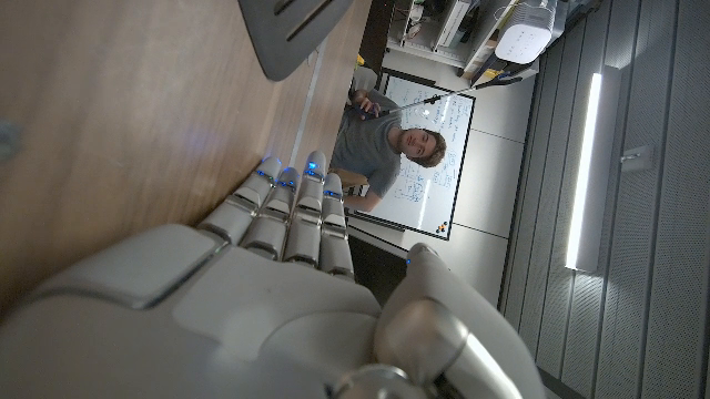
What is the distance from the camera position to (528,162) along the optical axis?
2550 millimetres

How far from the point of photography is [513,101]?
106.08 inches

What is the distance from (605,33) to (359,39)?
2.712m

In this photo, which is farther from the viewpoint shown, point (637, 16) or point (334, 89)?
point (637, 16)

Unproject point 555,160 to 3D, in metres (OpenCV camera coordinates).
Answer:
(1.843, -0.377, 2.210)

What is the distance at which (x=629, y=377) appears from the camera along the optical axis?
4.251ft

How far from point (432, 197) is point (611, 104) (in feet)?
4.454

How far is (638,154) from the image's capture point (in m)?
1.507

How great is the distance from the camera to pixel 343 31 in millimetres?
345

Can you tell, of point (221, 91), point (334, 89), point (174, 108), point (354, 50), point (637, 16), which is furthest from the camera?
point (637, 16)

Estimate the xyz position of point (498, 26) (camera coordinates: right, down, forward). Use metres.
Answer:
(1.278, -1.430, 2.117)

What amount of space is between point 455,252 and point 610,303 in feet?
3.816

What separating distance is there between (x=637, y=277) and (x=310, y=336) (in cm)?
210.8

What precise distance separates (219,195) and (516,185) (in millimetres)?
3079

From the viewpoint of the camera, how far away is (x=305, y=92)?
0.811 feet

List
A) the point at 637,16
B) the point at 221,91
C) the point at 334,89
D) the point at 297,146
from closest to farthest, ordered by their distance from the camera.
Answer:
1. the point at 221,91
2. the point at 297,146
3. the point at 334,89
4. the point at 637,16

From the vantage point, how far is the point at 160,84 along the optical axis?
0.280 feet

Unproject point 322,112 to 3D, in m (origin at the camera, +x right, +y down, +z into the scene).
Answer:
(-0.039, -0.120, 0.342)

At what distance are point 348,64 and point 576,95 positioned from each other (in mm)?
2665

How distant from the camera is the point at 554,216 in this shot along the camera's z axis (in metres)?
2.065

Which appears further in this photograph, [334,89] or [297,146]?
[334,89]

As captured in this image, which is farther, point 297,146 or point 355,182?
point 355,182

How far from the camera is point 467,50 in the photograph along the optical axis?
2593 mm
